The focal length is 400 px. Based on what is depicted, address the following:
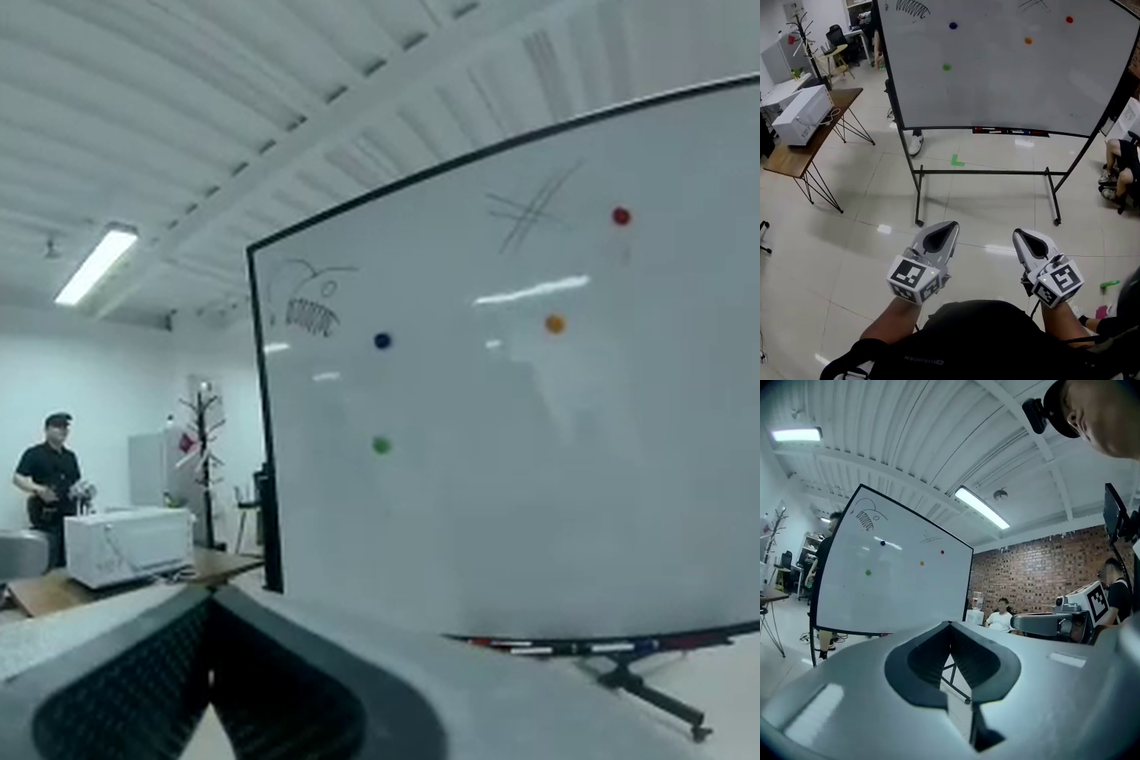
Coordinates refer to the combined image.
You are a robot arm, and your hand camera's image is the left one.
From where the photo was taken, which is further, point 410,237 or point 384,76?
point 384,76

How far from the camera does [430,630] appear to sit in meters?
0.729

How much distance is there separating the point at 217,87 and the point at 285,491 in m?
1.941

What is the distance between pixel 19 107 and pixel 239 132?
47.02 inches

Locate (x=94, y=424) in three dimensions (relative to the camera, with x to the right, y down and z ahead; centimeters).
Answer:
(-257.3, 42.7, 308.5)

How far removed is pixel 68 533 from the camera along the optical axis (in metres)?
1.180

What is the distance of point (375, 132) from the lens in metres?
2.274

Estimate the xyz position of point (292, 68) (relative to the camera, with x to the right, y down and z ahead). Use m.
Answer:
(-0.300, -1.514, 1.688)

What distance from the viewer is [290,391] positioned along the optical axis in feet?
2.901

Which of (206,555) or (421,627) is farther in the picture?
(206,555)

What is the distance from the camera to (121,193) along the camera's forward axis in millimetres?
2115

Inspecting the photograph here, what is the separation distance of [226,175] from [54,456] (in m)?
2.097

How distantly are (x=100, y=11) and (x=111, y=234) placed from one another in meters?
1.184

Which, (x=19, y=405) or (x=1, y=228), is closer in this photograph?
(x=1, y=228)

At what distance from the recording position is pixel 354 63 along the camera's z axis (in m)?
1.759

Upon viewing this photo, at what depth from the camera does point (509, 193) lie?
77.6cm

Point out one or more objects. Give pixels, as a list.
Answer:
- board [617, 501]

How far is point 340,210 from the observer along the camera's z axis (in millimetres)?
889
